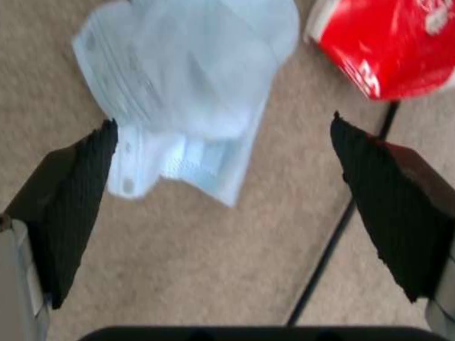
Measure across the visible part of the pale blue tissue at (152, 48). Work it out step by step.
True span ≈ 10.7 cm
Opposite edges: (85, 22), (269, 94)
Span in the image = √((269 - 85)² + (94 - 22)²) = 198 px
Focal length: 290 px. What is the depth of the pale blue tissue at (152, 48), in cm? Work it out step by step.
Distance from the camera = focal length · true span / span in the image = 290 · 10.7 / 198 = 15.7 cm
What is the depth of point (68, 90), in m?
0.136
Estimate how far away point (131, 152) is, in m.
0.152
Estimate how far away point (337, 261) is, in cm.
24.7
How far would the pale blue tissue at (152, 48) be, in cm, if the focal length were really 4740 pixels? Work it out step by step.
Distance from the camera = focal length · true span / span in the image = 4740 · 10.7 / 198 = 256.2 cm
